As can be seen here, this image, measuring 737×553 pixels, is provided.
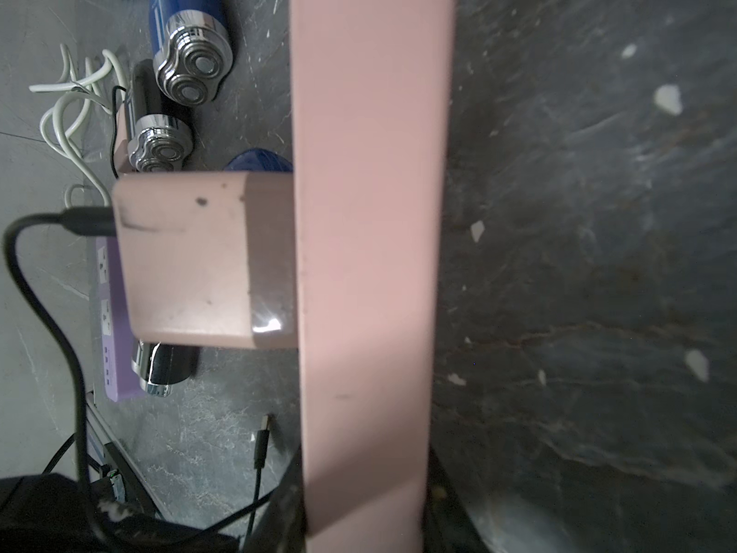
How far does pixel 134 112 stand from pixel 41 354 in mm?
594

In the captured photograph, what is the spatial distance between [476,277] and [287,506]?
3.14 inches

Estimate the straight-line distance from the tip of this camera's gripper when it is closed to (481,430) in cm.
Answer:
3.7

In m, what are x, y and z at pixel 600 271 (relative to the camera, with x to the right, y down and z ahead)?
(0.061, -0.001, 0.081)

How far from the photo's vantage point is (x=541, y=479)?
9.1 centimetres

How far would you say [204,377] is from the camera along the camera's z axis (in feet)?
0.792

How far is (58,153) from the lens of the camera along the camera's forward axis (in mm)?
571

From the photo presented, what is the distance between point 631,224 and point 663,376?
35mm

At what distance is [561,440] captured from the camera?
0.088 metres

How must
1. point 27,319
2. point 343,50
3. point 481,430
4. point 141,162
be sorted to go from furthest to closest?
point 27,319 → point 141,162 → point 481,430 → point 343,50

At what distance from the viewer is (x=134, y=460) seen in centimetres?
38.4

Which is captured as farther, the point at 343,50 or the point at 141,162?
the point at 141,162

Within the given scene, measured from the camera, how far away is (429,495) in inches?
2.90

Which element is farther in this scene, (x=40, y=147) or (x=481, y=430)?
(x=40, y=147)

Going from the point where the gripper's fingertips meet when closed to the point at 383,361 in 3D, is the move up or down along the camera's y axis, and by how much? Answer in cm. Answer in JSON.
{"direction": "up", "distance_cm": 3.5}

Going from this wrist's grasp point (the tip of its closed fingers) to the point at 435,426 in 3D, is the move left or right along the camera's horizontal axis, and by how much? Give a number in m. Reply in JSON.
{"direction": "right", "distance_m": 0.023}

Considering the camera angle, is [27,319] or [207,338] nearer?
[207,338]

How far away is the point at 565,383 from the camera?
0.284 feet

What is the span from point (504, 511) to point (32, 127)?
83.8 centimetres

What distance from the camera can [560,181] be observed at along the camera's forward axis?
0.282 feet

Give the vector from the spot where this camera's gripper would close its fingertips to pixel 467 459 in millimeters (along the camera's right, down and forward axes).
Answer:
(33, 8, 11)

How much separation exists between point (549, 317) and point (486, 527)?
0.230ft

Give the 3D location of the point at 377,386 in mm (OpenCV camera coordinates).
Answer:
(2, 21, 64)

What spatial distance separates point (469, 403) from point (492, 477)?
22 millimetres

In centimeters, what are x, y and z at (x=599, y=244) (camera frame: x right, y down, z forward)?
(6.1, -0.8, 8.1)

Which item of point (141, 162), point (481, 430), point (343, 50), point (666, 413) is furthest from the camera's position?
point (141, 162)

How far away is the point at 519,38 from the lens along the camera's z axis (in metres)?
0.092
